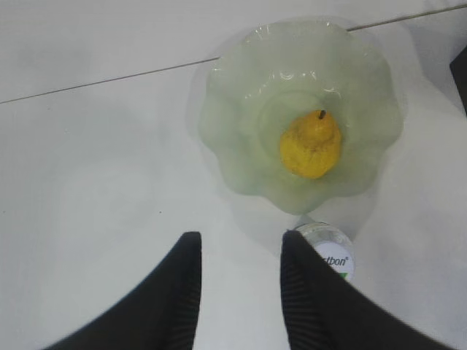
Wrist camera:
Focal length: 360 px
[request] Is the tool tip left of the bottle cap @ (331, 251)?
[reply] Yes.
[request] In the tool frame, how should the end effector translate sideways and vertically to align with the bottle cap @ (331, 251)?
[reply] 2.5 inches to the right and 2.7 inches down.
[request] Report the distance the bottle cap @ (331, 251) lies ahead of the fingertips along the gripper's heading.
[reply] Approx. 4.1 inches.
